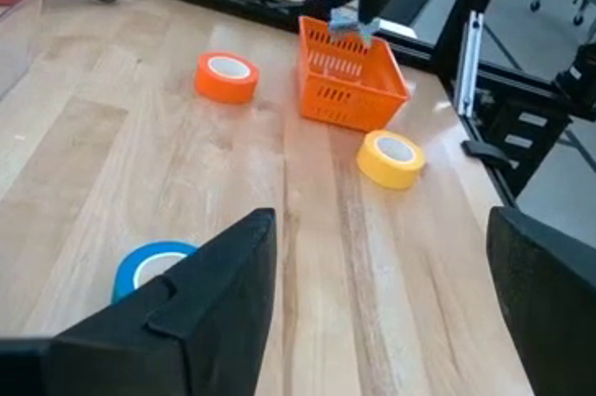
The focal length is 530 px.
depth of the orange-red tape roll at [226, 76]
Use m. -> I'd say 0.510 m.
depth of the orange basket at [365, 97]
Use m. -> I'd say 0.529 m.
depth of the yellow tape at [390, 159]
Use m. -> I'd say 0.482 m.
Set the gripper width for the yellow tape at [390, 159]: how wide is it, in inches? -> Around 2.2 in, I'd say.
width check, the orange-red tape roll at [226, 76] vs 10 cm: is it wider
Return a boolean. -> false
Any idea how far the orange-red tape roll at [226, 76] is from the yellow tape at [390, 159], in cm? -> About 17.5 cm apart.
